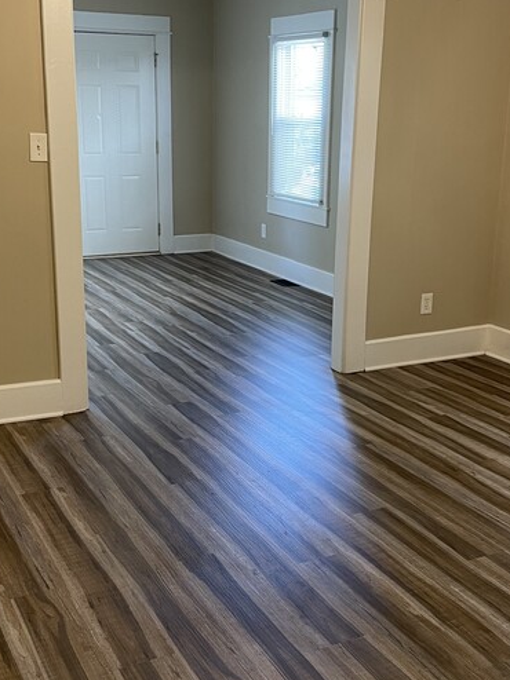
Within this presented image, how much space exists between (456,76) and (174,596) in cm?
338

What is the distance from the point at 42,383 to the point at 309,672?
7.40ft

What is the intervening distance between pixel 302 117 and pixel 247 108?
99cm

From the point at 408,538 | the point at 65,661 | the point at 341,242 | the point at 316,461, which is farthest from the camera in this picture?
the point at 341,242

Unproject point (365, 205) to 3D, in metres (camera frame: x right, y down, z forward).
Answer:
(0.60, -0.73, 4.65)

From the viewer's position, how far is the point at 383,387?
4646 millimetres

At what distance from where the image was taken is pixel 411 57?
4.58 m

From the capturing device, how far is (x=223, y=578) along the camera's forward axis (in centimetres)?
274

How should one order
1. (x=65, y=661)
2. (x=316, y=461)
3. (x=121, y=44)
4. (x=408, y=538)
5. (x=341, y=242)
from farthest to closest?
(x=121, y=44) → (x=341, y=242) → (x=316, y=461) → (x=408, y=538) → (x=65, y=661)

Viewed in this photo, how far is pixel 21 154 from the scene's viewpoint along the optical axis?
3821 mm

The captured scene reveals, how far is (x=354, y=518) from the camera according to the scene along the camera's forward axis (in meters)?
3.17

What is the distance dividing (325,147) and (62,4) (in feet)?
10.4

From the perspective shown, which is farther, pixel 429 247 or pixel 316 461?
pixel 429 247

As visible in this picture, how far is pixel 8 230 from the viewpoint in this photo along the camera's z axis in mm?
3879

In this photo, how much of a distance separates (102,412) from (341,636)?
2.06m

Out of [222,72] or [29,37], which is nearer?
[29,37]

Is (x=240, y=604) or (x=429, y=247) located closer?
(x=240, y=604)

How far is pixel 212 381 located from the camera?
4.70 metres

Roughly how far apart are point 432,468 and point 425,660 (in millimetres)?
1336

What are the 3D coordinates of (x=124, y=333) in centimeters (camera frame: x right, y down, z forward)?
(-85, -4, 557)

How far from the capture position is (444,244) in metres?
4.97

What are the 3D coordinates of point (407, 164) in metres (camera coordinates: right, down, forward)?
(0.84, -0.97, 4.73)

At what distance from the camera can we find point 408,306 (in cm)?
496
